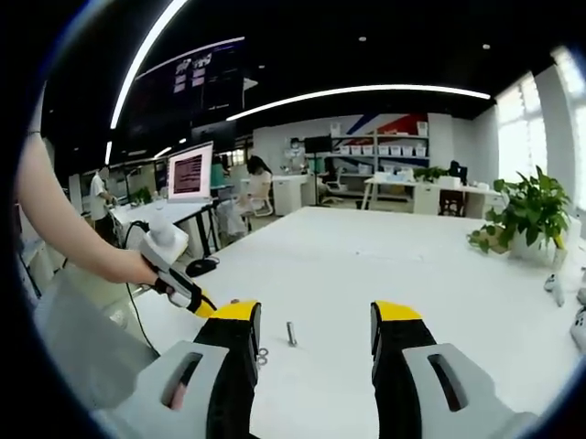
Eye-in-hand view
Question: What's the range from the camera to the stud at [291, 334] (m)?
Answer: roughly 0.29 metres

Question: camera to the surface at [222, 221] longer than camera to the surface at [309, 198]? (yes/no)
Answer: no

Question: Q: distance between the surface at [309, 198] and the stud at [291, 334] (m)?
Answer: roughly 4.19 metres

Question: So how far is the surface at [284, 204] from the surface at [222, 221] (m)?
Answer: roughly 1.70 metres

